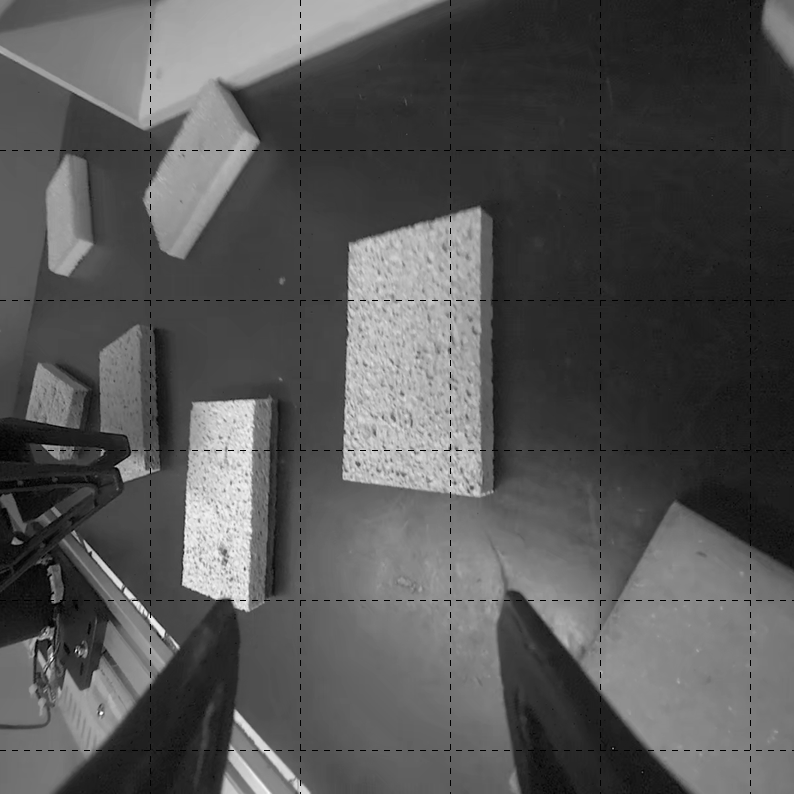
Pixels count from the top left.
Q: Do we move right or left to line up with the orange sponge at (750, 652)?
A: right
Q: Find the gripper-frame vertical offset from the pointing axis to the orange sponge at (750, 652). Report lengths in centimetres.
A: down 4.0
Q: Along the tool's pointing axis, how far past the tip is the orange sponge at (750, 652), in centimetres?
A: 1.8
